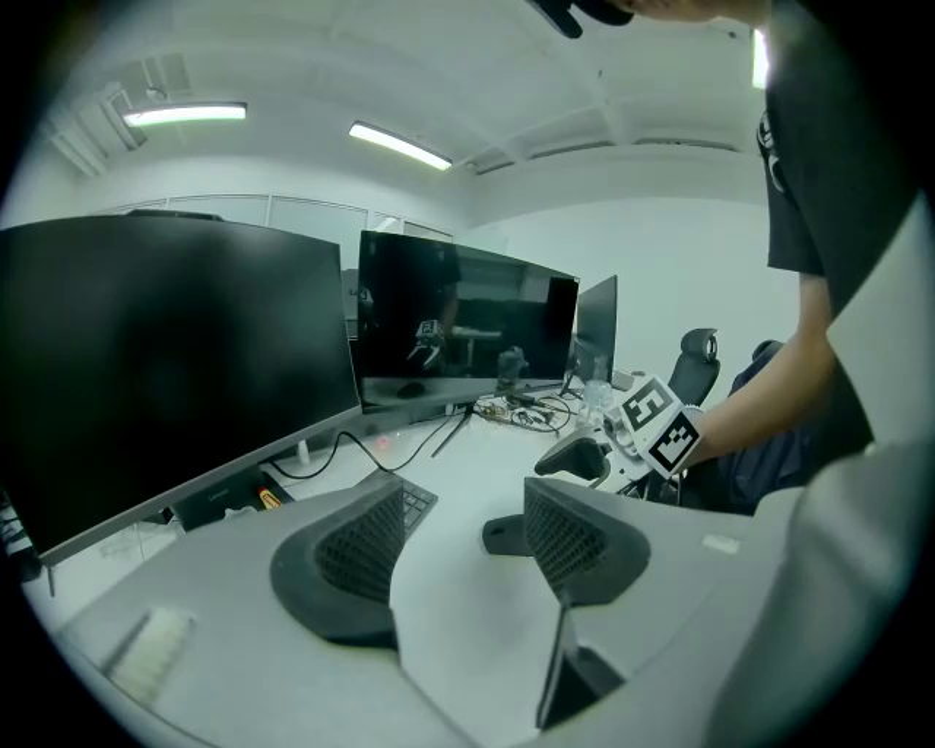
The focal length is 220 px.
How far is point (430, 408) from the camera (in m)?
0.633
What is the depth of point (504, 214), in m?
2.931
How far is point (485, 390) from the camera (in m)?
0.580
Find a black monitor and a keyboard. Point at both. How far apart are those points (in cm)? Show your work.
Black monitor: pixel (456, 323), depth ≈ 48.2 cm
Keyboard: pixel (420, 503), depth ≈ 33.1 cm
Difference across the image ≈ 33.2 cm
Depth difference = 48.2 - 33.1 = 15.1 cm
Distance = sqrt(difference across the image^2 + depth difference^2) = sqrt(33.2^2 + 15.1^2) = 36.5 cm
